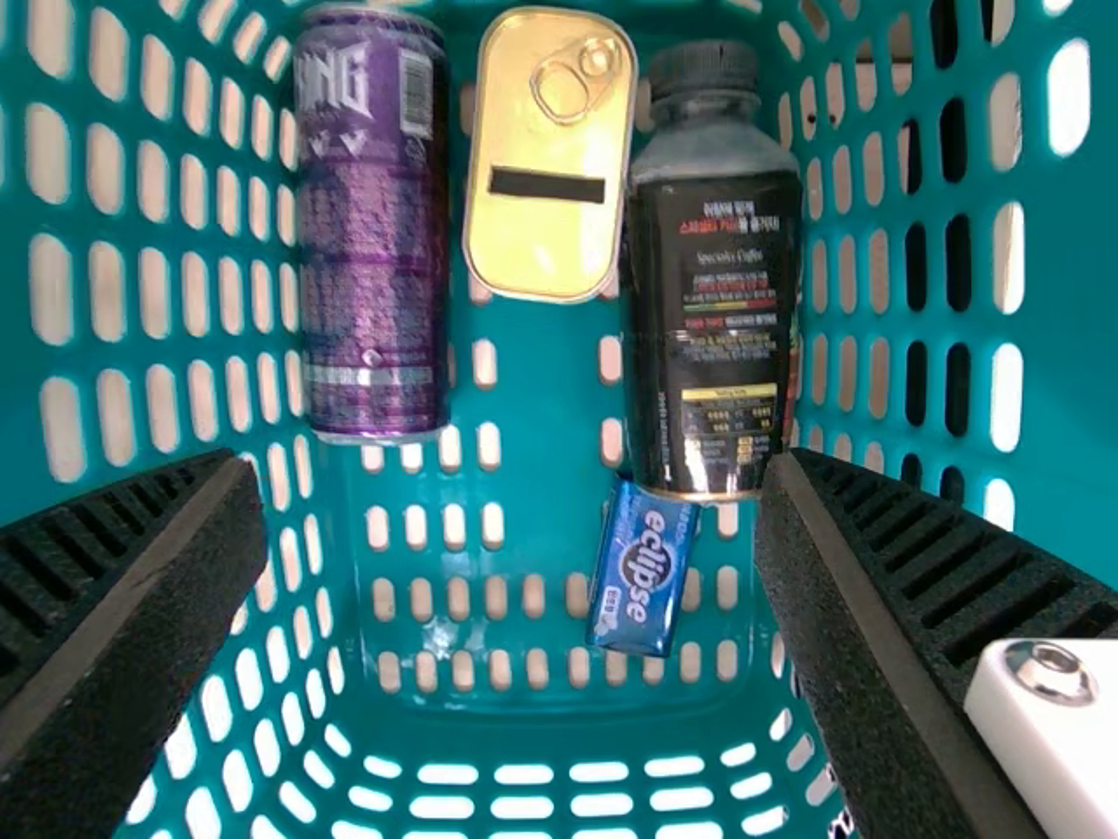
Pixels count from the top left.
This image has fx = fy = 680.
the dark bottle physical width (centimeters): 6
the dark bottle longest visible dimension (centimeters): 17
more distant: the blue box or the purple can: blue box
